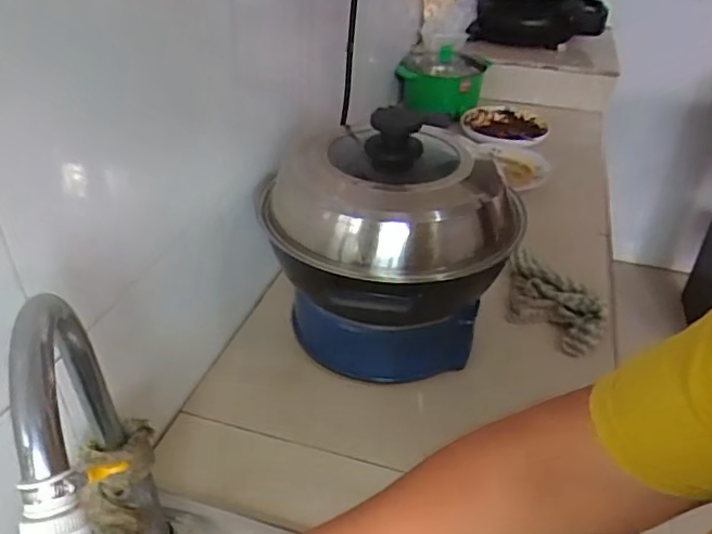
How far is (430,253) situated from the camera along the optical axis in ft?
2.190

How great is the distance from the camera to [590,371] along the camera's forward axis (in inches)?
33.02

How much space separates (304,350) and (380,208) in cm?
28.2

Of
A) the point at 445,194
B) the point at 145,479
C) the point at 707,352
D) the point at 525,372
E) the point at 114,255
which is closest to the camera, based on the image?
the point at 707,352

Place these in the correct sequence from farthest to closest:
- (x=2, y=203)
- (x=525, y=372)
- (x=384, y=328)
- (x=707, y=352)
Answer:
(x=2, y=203) > (x=525, y=372) > (x=384, y=328) > (x=707, y=352)

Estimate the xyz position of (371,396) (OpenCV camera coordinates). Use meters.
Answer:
(0.020, 0.167, 0.794)

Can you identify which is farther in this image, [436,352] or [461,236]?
[436,352]

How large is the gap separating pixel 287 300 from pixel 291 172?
239 mm

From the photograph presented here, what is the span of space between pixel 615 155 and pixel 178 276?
5.381 ft

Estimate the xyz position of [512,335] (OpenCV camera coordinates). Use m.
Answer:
(0.231, 0.102, 0.909)

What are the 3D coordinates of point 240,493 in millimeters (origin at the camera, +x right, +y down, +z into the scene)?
(-125, 245, 667)

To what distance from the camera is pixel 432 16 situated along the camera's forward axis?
173.4 cm

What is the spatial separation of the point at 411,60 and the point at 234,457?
3.971 ft

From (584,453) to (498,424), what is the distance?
0.173 ft

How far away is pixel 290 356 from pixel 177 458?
21.4cm

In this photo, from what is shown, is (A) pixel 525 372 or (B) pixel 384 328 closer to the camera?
(B) pixel 384 328

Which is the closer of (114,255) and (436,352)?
(436,352)

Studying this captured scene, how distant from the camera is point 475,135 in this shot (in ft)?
4.498

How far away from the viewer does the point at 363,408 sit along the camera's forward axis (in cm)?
77.5

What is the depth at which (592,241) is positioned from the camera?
3.765ft

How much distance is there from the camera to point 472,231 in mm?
681

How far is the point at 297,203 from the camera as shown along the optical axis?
0.725 m

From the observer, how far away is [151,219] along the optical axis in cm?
94.0
